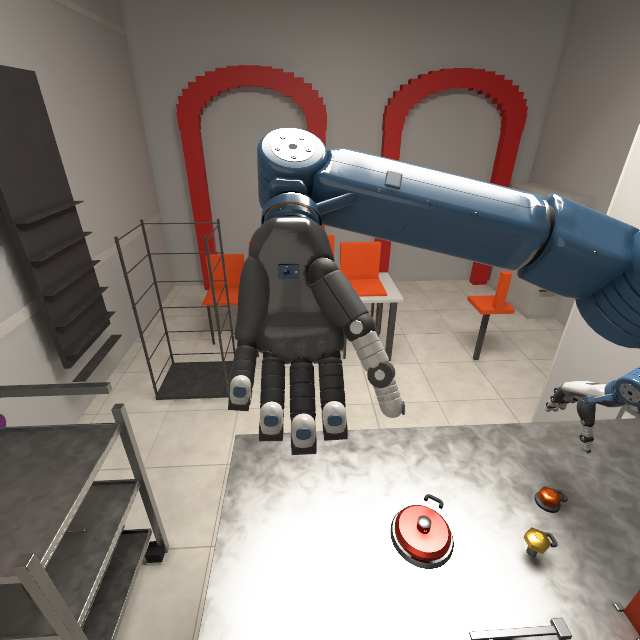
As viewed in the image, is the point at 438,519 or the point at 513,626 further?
the point at 438,519

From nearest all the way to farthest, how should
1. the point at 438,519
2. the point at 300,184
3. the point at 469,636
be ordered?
the point at 300,184
the point at 469,636
the point at 438,519

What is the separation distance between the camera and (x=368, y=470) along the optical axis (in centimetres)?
122.2

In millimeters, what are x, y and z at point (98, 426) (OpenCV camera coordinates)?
(-848, 408, 1425)

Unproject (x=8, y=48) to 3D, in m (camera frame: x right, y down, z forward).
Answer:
(-1.722, -1.501, 2.058)

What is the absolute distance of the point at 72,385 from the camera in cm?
140.5

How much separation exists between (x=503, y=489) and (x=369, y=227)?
43.10 inches

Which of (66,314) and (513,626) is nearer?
(513,626)

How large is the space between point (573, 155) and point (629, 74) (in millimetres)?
738

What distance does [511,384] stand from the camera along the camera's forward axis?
299.7cm

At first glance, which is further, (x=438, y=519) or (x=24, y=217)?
(x=24, y=217)

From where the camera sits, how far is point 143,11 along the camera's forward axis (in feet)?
11.283

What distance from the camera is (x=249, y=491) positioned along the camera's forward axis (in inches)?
45.32

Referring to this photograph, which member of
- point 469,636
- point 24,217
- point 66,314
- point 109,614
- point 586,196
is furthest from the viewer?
point 586,196

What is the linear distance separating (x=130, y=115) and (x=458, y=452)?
404.2 centimetres

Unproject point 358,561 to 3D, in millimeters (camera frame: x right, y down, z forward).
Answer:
(100, 630, 971)

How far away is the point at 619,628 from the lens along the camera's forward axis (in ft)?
2.774

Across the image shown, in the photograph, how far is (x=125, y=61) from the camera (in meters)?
3.492

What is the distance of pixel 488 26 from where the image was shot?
3.650m

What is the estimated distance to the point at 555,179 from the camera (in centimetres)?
392.3

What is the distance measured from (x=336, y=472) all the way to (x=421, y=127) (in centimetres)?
397.2

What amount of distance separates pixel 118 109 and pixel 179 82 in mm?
739

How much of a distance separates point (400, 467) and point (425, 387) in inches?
71.57
